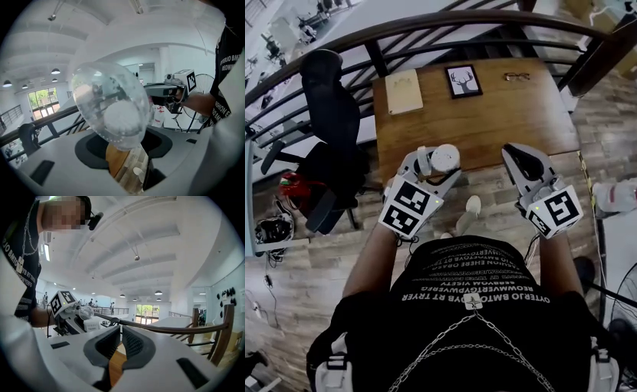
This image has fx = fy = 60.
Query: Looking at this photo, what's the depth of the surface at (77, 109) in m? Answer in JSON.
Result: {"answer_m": 0.60}
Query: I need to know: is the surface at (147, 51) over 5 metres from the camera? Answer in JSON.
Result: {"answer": false}
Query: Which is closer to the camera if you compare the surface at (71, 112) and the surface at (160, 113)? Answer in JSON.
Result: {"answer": "surface at (71, 112)"}
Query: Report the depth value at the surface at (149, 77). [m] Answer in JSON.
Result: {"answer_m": 6.24}
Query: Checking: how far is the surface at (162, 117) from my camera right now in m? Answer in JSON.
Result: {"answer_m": 1.37}
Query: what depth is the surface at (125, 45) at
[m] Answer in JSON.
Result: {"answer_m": 1.20}
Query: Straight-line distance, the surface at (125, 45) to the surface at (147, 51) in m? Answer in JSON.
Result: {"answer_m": 2.19}
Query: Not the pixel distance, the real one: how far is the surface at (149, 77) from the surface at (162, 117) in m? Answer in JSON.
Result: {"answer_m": 5.98}
